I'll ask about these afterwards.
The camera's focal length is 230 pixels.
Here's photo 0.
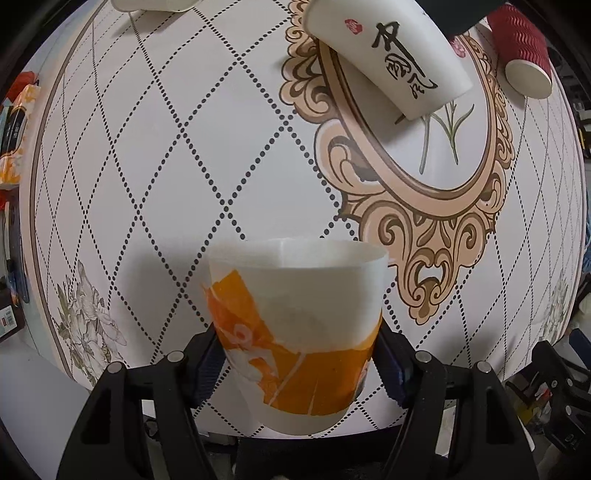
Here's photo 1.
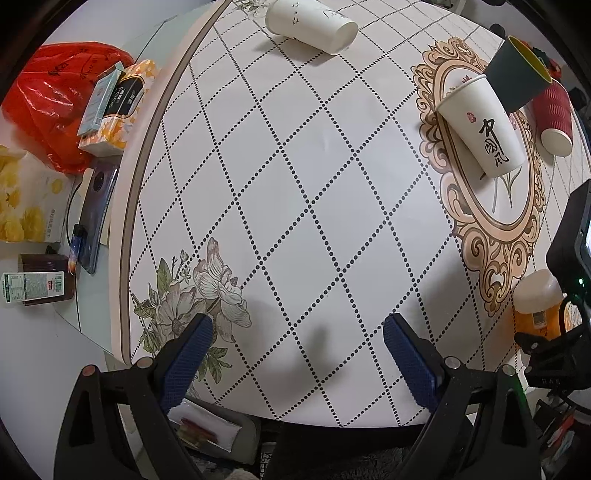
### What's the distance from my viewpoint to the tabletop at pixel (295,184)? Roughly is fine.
194 millimeters

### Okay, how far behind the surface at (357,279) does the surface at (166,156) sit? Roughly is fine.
28 millimeters

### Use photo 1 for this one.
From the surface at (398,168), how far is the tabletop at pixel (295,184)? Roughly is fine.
96 millimeters

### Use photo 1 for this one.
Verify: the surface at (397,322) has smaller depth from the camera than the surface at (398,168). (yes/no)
yes

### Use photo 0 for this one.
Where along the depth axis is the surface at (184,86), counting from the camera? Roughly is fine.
113 millimeters

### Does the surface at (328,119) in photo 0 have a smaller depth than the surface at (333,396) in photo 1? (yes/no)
yes

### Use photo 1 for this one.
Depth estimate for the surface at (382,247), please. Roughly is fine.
183 millimeters

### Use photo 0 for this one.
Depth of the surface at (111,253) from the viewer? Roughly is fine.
133 millimeters

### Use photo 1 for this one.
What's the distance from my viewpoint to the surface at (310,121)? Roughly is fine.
193 millimeters

